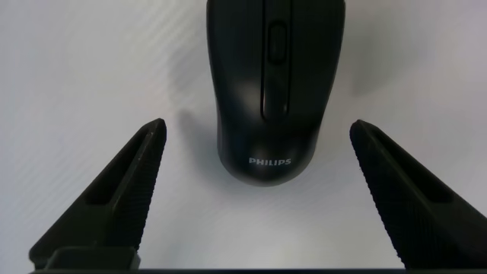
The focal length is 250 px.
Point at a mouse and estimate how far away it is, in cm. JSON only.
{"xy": [275, 37], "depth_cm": 9.8}
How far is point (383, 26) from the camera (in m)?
0.122
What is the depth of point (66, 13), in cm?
12.2
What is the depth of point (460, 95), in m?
0.138
